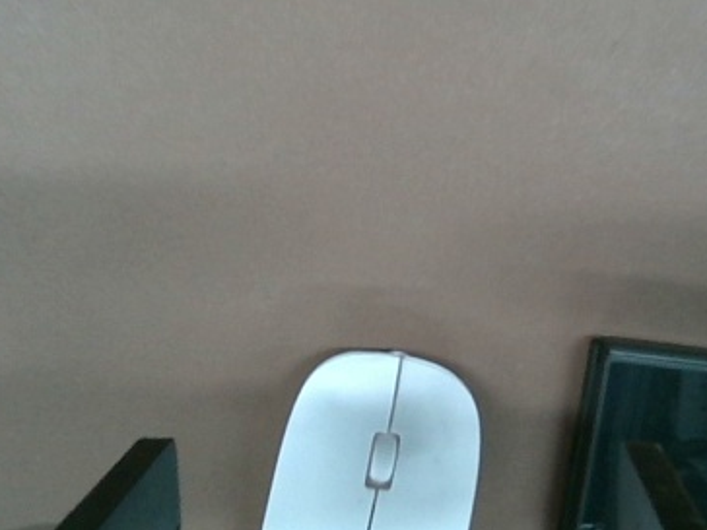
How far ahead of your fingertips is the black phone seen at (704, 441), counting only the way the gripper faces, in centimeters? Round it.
The black phone seen at (704, 441) lies ahead of the gripper tips, along the gripper axis, by 5 cm.
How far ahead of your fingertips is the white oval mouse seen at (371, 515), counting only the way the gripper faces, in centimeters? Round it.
The white oval mouse seen at (371, 515) lies ahead of the gripper tips, along the gripper axis, by 3 cm.
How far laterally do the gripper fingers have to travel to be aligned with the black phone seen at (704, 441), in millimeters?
Centering the tool tip on the black phone seen at (704, 441) calls for a sideways translation of 83 mm right.
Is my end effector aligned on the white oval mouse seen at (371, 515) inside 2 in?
yes
